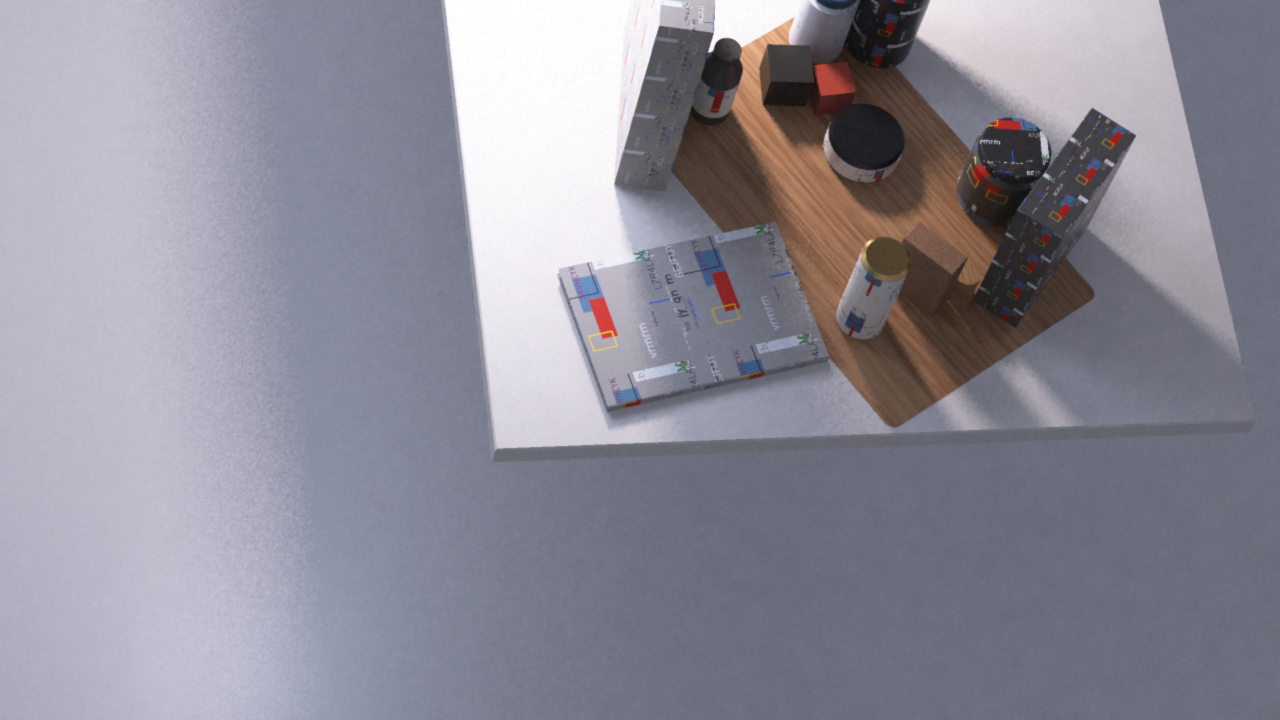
closest to lens, point 443,236 or the box at 1053,217 ... The box at 1053,217.
distance from the jar at 1002,170 to point 177,711 ... 1.23 m.
the box at 1053,217 → the cube at 786,75 length ... 0.37 m.
estimated 3D distance, point 450,483 to the book at 692,316 ... 0.81 m.
Distance (point 614,270, point 958,685) ... 0.96 m.
